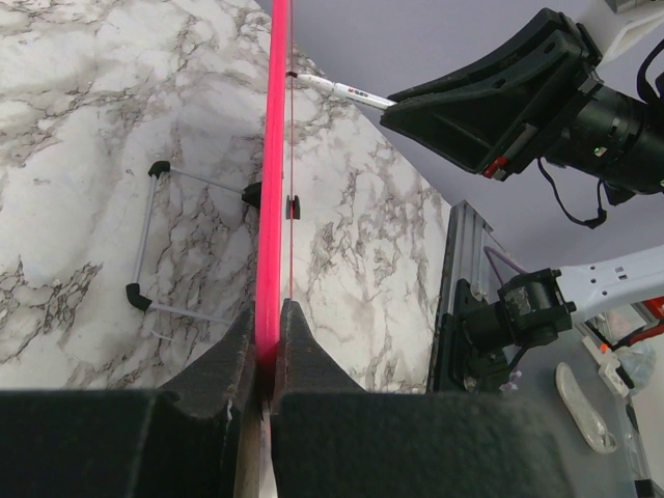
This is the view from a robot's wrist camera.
[request] camera to the spot at (52, 141) distance pls
[reply] Around 14.3 inches.
[request] Measure how far the spot at (139, 241) and the spot at (332, 122) are from each other.
[reply] About 16.3 inches.
[request] Of the spot at (148, 385) and the spot at (346, 167), which sits deeper in the scene?
[reply] The spot at (346, 167).
[request] depth from camera for the spot at (220, 178)
[reply] I'd say 18.9 inches.
[request] is the spot at (6, 198) more distant from the lens than the spot at (332, 122)
Return a boolean.
[reply] false
[request] Give me the direct distance from the spot at (220, 178) to the spot at (148, 385).
[reply] Around 9.3 inches, point to point.
[request] depth from camera for the spot at (139, 241)
[reply] 14.9 inches or so.
